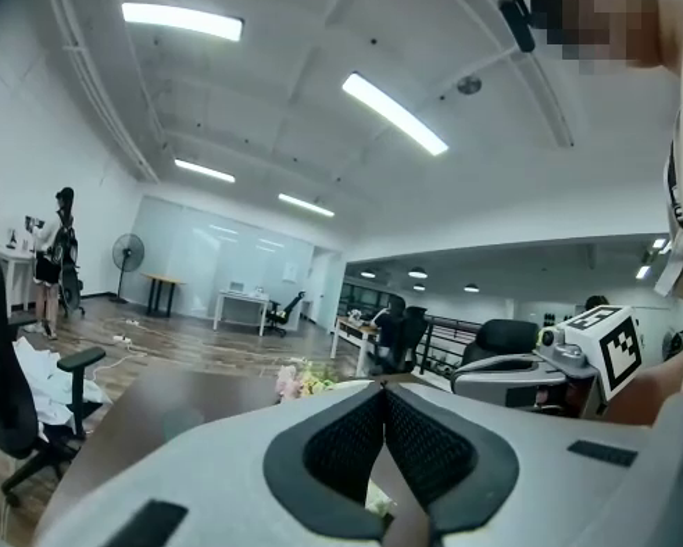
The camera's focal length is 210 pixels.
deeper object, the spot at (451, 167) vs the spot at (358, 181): the spot at (358, 181)
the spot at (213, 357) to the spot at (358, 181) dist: 4.30m
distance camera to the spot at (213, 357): 2.60m
